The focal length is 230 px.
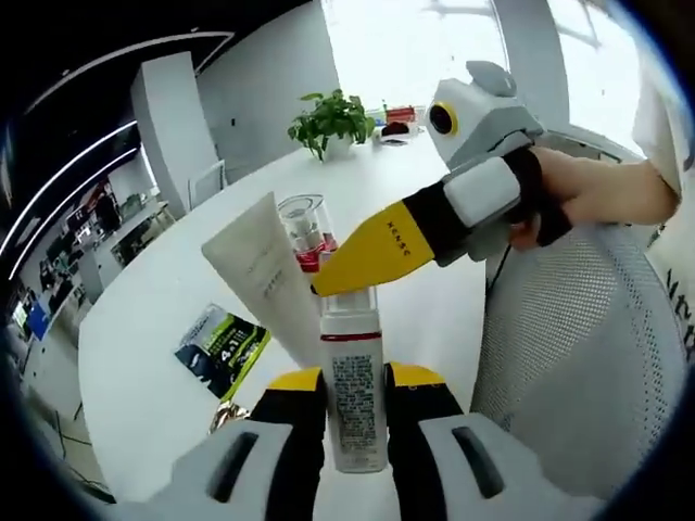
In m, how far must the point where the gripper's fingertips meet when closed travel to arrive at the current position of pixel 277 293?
0.054

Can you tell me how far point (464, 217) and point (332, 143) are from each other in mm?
982

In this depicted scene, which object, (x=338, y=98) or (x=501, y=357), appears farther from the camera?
(x=338, y=98)

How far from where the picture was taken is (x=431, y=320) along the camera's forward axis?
9.90 inches

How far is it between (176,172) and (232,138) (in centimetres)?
114.0

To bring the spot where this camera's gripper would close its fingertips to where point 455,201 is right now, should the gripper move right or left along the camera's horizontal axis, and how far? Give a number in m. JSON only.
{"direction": "right", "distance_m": 0.042}

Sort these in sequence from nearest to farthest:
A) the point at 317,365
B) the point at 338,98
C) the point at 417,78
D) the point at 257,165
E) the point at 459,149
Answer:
1. the point at 459,149
2. the point at 317,365
3. the point at 338,98
4. the point at 417,78
5. the point at 257,165

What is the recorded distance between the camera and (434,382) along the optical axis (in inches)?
3.01

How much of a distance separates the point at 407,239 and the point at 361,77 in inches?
102.43

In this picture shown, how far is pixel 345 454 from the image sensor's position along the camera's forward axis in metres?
0.082

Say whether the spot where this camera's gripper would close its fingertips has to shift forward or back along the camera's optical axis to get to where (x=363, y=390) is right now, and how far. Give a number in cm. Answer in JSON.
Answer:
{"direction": "back", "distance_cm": 3.5}

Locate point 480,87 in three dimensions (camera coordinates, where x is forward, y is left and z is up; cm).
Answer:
(10.2, -8.5, 11.5)

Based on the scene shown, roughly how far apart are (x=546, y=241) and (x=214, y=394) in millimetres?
365

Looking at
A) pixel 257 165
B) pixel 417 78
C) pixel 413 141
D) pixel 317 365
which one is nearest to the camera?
pixel 317 365

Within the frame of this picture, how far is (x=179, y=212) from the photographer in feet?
7.263

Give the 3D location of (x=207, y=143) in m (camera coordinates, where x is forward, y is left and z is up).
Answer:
(2.227, 1.848, 1.478)

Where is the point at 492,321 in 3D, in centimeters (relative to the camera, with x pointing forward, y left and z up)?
(22.4, -16.3, -7.2)

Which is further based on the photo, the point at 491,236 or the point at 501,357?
the point at 501,357

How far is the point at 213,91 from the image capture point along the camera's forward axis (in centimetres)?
227.1

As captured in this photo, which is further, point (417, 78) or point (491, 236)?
point (417, 78)

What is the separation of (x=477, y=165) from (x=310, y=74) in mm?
2800

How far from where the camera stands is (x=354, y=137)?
98.9 cm

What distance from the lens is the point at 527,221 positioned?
0.108m

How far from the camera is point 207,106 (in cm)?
245.1

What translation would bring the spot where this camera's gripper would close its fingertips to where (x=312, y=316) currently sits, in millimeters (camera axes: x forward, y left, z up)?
(46, 28, 7)

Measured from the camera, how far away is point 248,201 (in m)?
0.752

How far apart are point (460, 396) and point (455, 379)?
0.020 metres
